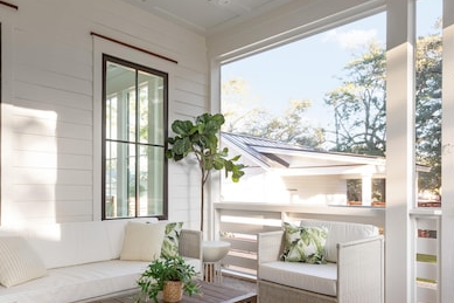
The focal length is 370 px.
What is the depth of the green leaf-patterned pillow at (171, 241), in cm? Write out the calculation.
Opposite edges: (174, 222), (169, 256)
Actual size ≈ 34.7 cm
Size in pixels = √((174 - 169)² + (256 - 222)²) = 34 px
Distance from the camera = focal length · actual size / size in pixels = 370 · 34.7 / 34 = 377.6 cm
